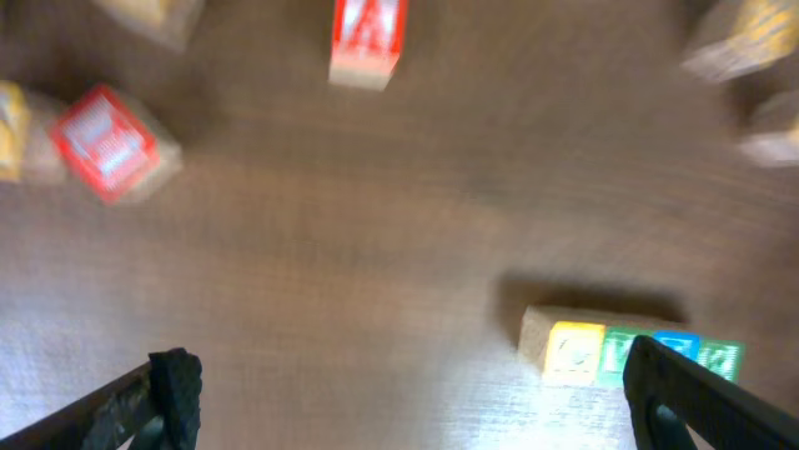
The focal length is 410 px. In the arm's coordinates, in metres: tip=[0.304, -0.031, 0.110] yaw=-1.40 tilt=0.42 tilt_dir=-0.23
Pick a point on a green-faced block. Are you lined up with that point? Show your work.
Green-faced block: at (619, 336)
Where the gripper would land: (358, 274)
Offset right in the picture ~ 0.136 m
Offset up in the picture ~ -0.032 m
Picture right, in the arm's axes = (cos(yaw), sin(yaw)) = (cos(-1.40), sin(-1.40)) = (0.170, -0.985)
Picture up, in the arm's axes = (-sin(yaw), cos(yaw)) = (0.985, 0.170)
Move = offset right * picture right + offset up * picture up = 0.136 * (0.170, -0.985) + (-0.032) * (0.985, 0.170) = (-0.008, -0.139) m
New position = tip + move = (0.304, -0.031) + (-0.008, -0.139) = (0.296, -0.170) m
Length of the move = sqrt((-0.008)**2 + (-0.139)**2) = 0.139 m
Lined up (within 0.02 m)? 0.139 >= 0.02, so no
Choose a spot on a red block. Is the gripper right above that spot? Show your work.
Red block: at (370, 19)
Where the gripper would land: (358, 274)
Offset right in the picture ~ 0.002 m
Offset up in the picture ~ 0.117 m
Picture right, in the arm's axes = (cos(yaw), sin(yaw)) = (cos(-1.40), sin(-1.40)) = (0.170, -0.985)
Picture up, in the arm's axes = (-sin(yaw), cos(yaw)) = (0.985, 0.170)
Move = offset right * picture right + offset up * picture up = 0.002 * (0.170, -0.985) + 0.117 * (0.985, 0.170) = (0.116, 0.018) m
New position = tip + move = (0.304, -0.031) + (0.116, 0.018) = (0.420, -0.013) m
Length of the move = sqrt(0.116**2 + 0.018**2) = 0.117 m
Lined up (within 0.02 m)? 0.117 >= 0.02, so no
